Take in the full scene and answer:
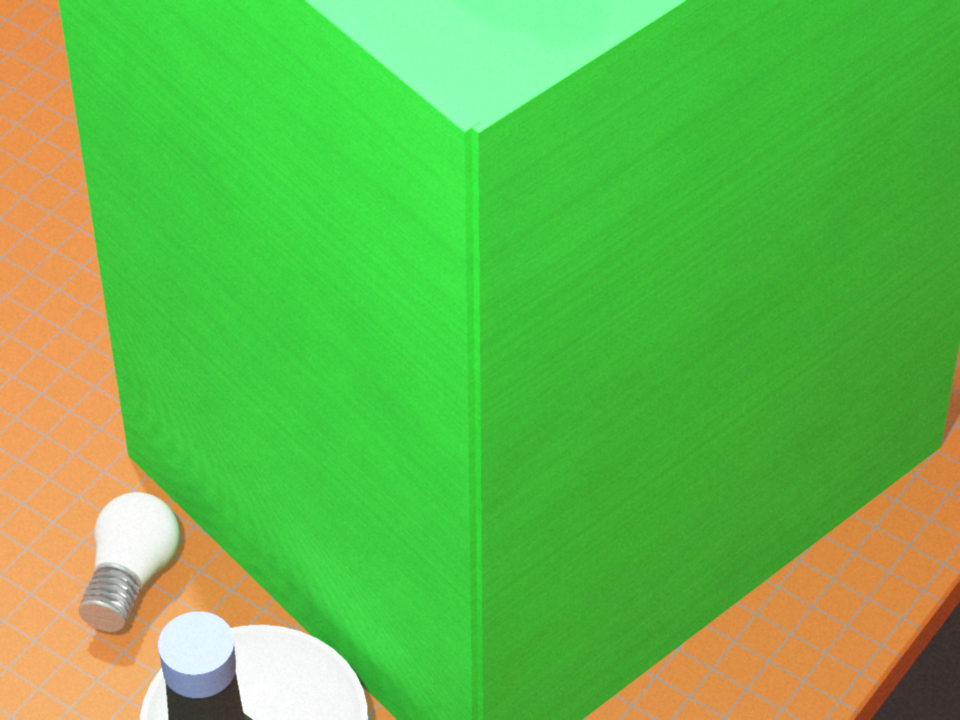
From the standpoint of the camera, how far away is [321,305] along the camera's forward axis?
1348mm

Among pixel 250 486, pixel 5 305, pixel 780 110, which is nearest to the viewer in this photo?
pixel 780 110

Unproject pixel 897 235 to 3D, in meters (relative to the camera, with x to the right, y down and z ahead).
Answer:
(0.199, -0.059, 1.463)

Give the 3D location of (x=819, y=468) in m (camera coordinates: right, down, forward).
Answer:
(0.173, 0.055, 1.566)

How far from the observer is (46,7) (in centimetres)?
188.1

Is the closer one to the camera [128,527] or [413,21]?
[413,21]

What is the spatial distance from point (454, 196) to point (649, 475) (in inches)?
11.20

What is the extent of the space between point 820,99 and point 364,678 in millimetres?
413

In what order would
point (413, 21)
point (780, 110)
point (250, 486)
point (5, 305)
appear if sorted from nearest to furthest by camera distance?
1. point (413, 21)
2. point (780, 110)
3. point (250, 486)
4. point (5, 305)

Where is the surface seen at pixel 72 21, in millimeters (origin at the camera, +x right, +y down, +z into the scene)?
(-186, -154, 1398)

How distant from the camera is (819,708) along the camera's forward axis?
1.555m

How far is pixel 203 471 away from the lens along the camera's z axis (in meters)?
1.580

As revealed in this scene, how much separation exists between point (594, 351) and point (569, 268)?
69 mm

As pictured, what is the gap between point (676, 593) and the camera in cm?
153.7

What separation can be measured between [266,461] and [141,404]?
12.4 cm

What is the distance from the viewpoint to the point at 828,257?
1426 mm

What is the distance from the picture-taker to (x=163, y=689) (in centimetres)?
153.3

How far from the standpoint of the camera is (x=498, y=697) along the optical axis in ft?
4.816

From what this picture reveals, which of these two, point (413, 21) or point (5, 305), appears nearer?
point (413, 21)

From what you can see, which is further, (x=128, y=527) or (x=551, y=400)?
(x=128, y=527)

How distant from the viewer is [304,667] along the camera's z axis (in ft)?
5.091

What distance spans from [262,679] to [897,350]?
362 millimetres

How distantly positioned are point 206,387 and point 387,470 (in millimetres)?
159
